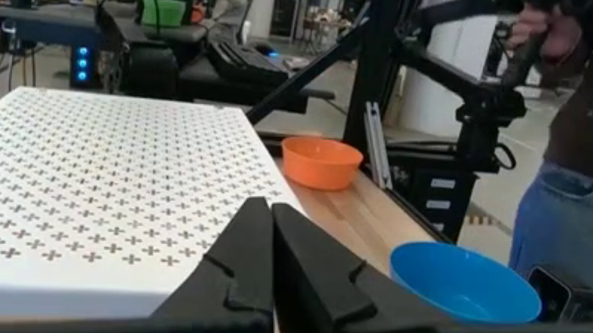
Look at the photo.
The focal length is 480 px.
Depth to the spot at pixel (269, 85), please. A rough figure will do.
1065 mm

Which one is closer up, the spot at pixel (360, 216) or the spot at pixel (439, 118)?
The spot at pixel (360, 216)

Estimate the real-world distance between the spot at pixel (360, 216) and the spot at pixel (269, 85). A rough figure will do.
509 mm

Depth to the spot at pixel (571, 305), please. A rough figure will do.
453 mm

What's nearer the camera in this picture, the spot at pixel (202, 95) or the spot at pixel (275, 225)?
The spot at pixel (275, 225)

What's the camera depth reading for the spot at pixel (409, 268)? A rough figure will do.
478 mm

